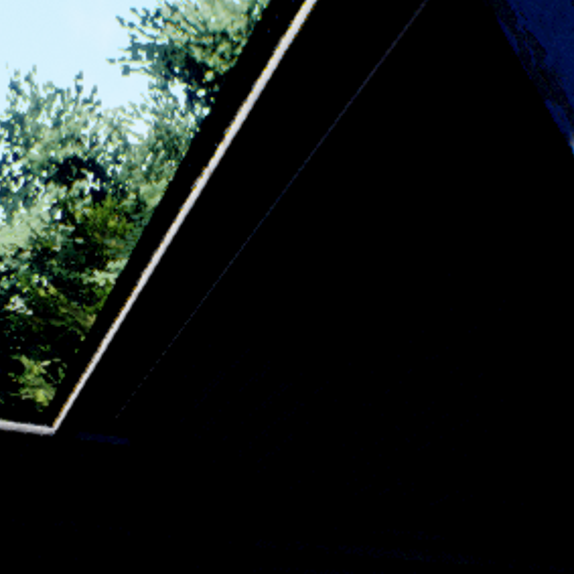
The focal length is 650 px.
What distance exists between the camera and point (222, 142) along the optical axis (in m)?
2.83

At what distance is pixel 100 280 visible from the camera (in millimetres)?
16625

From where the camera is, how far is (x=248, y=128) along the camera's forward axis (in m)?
2.72

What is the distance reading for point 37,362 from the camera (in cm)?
1693

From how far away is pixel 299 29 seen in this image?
2.46m

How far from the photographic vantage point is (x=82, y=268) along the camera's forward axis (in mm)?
17518

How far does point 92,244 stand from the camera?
58.4 ft

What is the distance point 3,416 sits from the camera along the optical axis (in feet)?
13.9

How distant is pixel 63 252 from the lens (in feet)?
54.7
